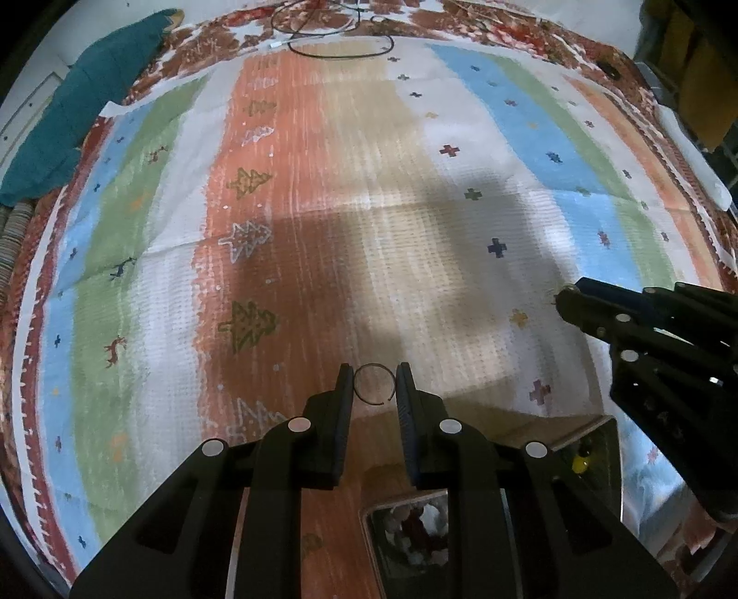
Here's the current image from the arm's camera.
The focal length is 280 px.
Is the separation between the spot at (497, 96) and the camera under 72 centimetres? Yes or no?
Yes.
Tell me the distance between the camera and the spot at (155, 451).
~14 centimetres.
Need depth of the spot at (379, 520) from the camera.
~13 centimetres.
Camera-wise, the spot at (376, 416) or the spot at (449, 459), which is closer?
The spot at (449, 459).
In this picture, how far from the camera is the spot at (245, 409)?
~15 centimetres.
